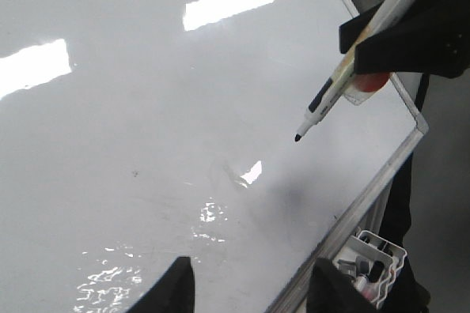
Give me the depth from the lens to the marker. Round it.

About 9 inches

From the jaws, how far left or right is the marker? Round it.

3 inches to the right

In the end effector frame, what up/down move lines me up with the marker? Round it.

3 inches up

